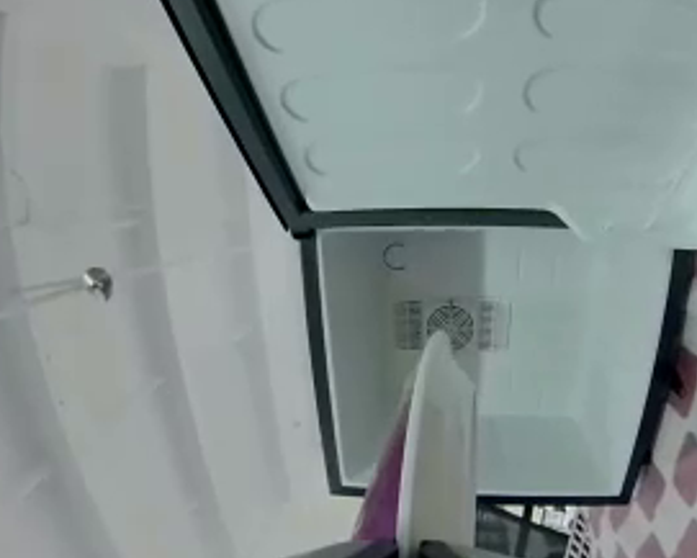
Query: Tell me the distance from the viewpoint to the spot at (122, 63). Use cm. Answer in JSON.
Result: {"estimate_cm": 302.7}
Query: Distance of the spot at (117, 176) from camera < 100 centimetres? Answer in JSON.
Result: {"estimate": false}
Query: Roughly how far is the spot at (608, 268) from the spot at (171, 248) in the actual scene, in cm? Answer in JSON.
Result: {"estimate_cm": 361.4}
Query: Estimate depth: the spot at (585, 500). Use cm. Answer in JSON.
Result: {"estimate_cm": 44.2}
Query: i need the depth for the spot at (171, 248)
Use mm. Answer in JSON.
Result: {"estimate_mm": 3525}
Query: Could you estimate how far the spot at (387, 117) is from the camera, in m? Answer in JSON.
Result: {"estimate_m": 0.309}
